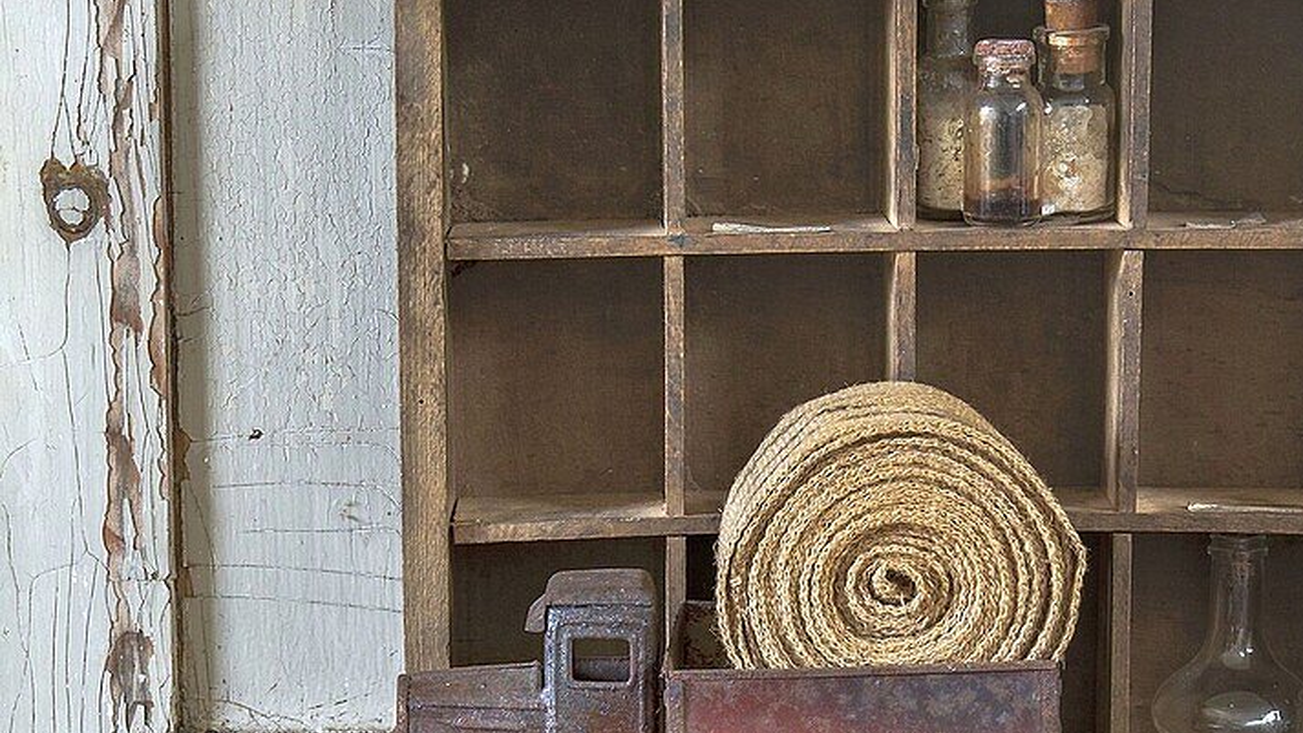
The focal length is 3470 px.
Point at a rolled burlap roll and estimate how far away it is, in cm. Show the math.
Location: (890, 540)
Edge pixels: (719, 536), (1084, 552)
Size in pixels = √((1084 − 719)² + (552 − 536)²) = 365 px
True size ≈ 14.5 cm
Distance = focal length × true size / size in pixels = 3470 × 14.5 / 365 = 137.8 cm
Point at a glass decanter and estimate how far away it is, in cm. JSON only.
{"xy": [1234, 680], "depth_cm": 144.9}
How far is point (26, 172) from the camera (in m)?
1.473
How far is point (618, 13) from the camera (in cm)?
147.8
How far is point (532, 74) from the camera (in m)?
1.480
